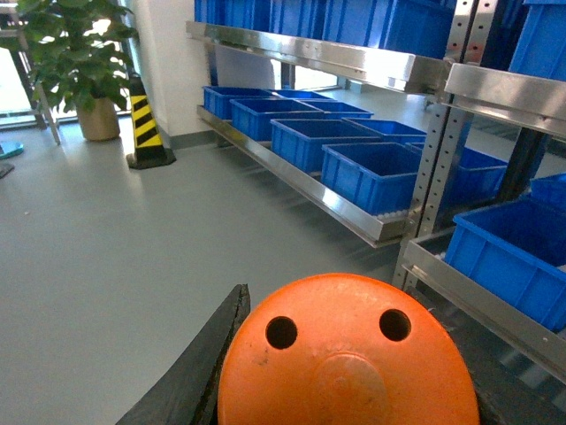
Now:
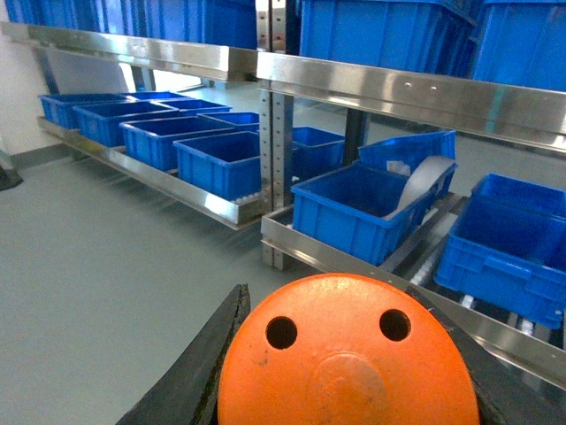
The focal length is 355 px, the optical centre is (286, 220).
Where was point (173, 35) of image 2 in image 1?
[351, 39]
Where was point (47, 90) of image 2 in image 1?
[209, 82]
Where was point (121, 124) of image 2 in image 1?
[272, 121]
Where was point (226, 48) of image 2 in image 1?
[412, 56]
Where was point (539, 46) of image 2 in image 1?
out of view
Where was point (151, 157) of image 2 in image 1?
[296, 156]
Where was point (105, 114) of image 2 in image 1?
[257, 109]
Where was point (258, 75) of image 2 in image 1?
[445, 89]
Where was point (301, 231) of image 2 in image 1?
[454, 266]
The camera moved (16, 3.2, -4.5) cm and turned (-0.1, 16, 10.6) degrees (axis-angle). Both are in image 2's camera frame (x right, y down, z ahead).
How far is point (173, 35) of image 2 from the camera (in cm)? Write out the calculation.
Match in image 1: (351, 39)
Lens distortion: small
Corrected for the turn = (351, 39) rotated by (0.1, -16, -10.6) degrees = (217, 38)
Shift in x = 217 - 173 = 44 px
Pixels from centre = 217 - 286 = -69 px
Depth = (focal length · move right - pixels from centre · move ahead) / shift = (355 · 16 - (-69) · (-4.5)) / 44 = (5680 - 310.5) / 44 = 5369.5 / 44 = 122.0 cm
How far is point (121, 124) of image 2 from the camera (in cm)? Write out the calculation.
Match in image 1: (272, 121)
Lens distortion: small
Corrected for the turn = (272, 121) rotated by (0.1, -16, -10.6) degrees = (150, 128)
Shift in x = 150 - 121 = 29 px
Pixels from centre = 150 - 286 = -136 px
Depth = (focal length · move right - pixels from centre · move ahead) / shift = (355 · 16 - (-136) · (-4.5)) / 29 = (5680 - 612) / 29 = 5068 / 29 = 174.8 cm
